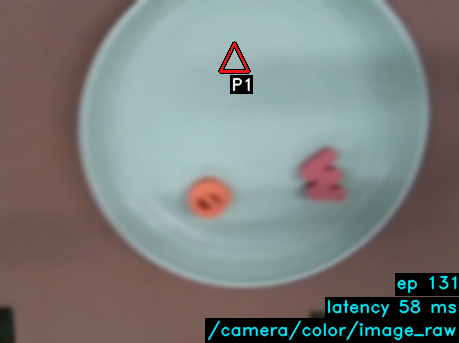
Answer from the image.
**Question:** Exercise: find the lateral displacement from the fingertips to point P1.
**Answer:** Looks like 33 millimeters to the right.

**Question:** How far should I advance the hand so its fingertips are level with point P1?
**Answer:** Estimated 144 millimeters.

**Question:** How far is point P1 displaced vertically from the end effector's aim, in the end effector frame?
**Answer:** Should be 90 millimeters up.

